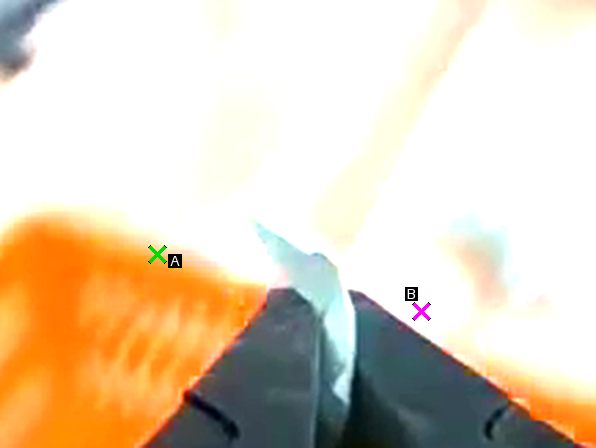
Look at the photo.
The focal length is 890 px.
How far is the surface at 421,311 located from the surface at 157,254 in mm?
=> approximately 106 mm
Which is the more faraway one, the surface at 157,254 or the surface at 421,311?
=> the surface at 421,311
